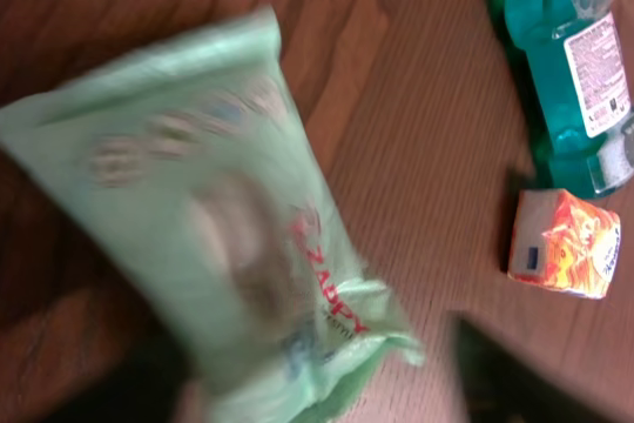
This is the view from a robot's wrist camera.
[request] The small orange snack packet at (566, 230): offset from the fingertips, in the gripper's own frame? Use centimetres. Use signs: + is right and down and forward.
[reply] (+13.4, +2.1, +10.5)
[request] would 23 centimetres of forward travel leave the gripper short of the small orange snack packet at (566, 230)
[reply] No.
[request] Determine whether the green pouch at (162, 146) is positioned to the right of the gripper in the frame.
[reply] No.
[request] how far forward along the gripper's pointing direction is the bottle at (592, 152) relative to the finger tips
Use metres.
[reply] 0.137
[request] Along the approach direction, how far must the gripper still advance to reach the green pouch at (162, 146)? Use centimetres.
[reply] 2.9
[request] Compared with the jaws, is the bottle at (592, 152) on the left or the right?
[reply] right
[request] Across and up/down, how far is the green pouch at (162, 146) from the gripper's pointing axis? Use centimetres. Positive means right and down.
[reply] (-4.0, -4.4)
